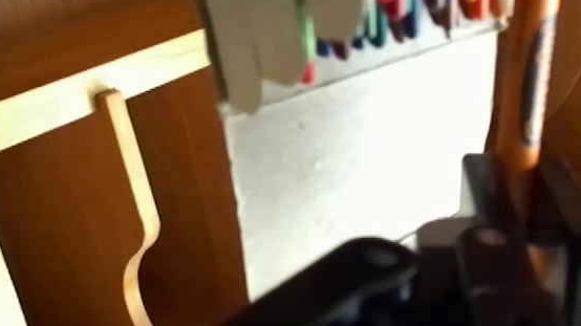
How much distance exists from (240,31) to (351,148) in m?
0.05

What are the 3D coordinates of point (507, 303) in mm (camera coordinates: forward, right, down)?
(100, 28, 18)

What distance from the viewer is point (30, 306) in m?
0.45

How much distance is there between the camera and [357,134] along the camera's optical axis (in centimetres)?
17.2

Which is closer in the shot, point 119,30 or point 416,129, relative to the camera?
point 416,129

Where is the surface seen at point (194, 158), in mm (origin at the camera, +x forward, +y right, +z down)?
(402, -48, -3)

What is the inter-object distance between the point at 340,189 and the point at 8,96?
0.17 m

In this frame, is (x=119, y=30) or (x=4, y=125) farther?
(x=119, y=30)

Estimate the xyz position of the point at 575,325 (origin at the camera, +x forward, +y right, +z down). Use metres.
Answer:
(0.127, 0.048, 0.027)

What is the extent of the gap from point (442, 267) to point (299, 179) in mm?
52

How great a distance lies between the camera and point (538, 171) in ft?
0.50

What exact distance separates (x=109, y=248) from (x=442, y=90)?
22.9 centimetres

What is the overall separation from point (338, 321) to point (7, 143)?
0.22 metres

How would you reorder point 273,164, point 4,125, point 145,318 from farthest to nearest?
point 145,318 → point 4,125 → point 273,164

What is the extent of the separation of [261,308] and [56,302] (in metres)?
0.34

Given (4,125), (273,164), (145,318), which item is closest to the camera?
(273,164)

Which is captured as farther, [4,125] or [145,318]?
[145,318]

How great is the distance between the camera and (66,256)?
39.4 cm

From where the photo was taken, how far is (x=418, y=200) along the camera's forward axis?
19.3cm

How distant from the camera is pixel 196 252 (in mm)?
436

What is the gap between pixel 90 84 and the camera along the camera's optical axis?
316 mm

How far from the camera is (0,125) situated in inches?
11.52

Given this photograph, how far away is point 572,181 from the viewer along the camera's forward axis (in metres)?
0.15
